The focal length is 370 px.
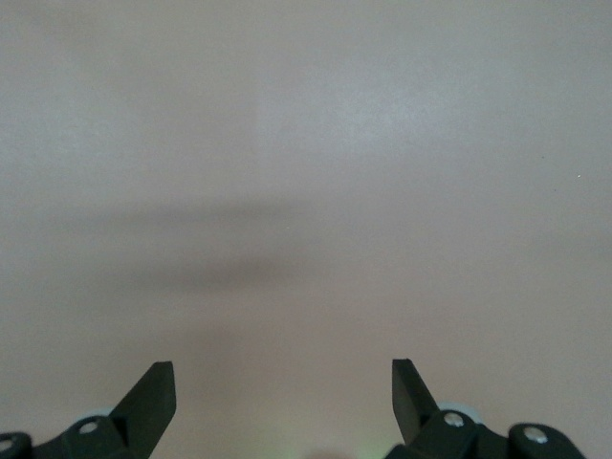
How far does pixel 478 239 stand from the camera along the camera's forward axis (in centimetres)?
60.1

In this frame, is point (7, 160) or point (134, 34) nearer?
point (134, 34)

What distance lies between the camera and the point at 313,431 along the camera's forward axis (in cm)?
68.0

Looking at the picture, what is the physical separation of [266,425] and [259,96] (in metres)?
0.575

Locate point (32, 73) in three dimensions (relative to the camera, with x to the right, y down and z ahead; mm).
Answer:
(-421, -241, 559)

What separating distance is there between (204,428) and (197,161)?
0.489 m

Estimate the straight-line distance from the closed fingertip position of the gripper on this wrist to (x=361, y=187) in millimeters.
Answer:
452

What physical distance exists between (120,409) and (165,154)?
0.526 m

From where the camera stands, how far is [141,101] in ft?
1.856

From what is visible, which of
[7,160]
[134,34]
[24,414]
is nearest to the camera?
[134,34]

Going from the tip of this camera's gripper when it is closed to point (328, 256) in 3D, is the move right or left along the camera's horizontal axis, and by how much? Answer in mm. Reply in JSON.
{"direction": "right", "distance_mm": 44}

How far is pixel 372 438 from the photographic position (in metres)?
0.681

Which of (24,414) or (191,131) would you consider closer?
(191,131)

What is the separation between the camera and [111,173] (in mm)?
589

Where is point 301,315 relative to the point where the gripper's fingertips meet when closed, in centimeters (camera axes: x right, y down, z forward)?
(-0.1, 8.4, 46.9)

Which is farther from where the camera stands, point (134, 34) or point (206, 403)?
point (206, 403)

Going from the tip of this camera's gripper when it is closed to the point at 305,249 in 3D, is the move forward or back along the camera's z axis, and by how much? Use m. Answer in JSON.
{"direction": "forward", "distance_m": 0.445}

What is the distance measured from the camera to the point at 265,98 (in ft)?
1.842

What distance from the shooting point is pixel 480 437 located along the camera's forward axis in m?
0.100

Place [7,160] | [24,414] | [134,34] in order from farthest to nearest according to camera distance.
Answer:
[24,414], [7,160], [134,34]

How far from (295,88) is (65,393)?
67.6 centimetres

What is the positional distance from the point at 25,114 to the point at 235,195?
13.74 inches

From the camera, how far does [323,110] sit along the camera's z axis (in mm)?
564

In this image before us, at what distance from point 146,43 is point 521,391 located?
849mm

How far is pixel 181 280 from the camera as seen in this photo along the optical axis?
24.59 inches

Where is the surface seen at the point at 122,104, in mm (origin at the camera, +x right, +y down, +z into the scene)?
(-286, -195, 567)

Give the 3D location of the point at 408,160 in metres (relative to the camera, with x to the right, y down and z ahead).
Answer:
(0.157, -0.111, 0.577)
